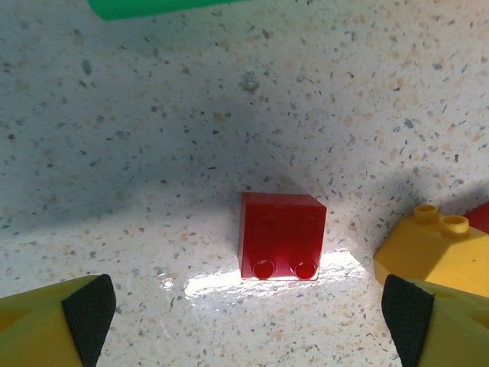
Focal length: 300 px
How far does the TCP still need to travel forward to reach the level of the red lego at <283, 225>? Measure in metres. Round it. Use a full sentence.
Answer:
The axial distance from the jaws to the red lego at <283, 225> is 0.03 metres.
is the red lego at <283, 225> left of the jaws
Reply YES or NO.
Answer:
NO
